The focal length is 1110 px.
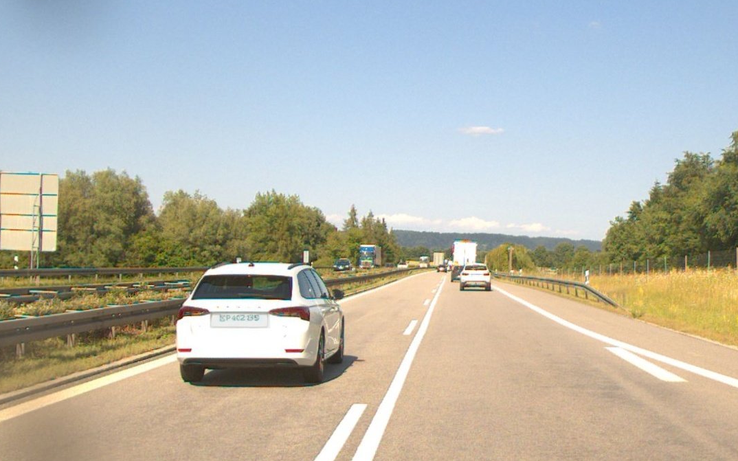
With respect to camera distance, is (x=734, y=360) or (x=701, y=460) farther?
(x=734, y=360)

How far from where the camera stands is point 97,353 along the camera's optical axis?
54.5 ft

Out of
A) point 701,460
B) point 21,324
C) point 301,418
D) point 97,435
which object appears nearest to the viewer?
point 701,460

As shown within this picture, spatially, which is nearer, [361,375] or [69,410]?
[69,410]

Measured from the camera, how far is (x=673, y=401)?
1227 centimetres

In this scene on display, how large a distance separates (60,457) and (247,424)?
2.18 meters

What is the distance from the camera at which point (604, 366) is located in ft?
54.1

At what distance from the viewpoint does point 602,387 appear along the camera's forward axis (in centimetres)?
1374

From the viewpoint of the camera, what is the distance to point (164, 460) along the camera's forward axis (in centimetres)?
865

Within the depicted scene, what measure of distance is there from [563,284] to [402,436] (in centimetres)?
4846

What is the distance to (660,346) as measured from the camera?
2061 centimetres

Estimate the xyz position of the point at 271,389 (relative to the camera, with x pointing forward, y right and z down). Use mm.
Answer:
(13511, -1170, 1838)

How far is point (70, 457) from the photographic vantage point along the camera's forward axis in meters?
8.87

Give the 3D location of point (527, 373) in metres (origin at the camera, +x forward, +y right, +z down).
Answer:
(15.47, 2.23, 1.92)

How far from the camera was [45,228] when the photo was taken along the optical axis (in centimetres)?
5853

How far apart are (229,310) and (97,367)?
4913 millimetres

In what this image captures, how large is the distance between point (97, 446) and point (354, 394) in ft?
13.8

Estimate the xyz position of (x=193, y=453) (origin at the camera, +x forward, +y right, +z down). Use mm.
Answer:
(9021, -1407, 1708)

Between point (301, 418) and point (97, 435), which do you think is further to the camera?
point (301, 418)

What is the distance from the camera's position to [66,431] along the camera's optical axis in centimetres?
1025

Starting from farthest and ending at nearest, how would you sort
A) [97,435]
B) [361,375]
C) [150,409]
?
[361,375]
[150,409]
[97,435]

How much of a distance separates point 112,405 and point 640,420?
5542 mm

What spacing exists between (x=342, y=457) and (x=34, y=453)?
2494 millimetres
